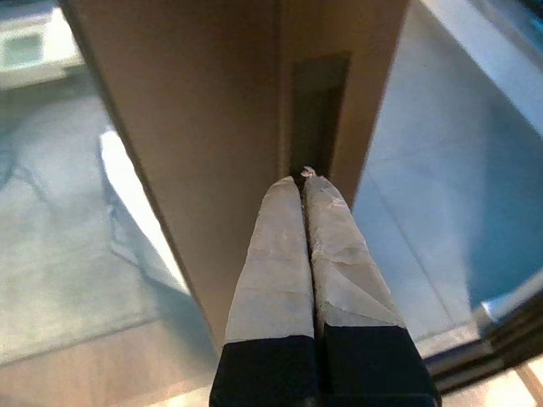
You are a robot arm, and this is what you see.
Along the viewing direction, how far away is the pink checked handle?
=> I don't see the pink checked handle anywhere in the frame.
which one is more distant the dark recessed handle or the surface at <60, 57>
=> The surface at <60, 57>, it's more distant.
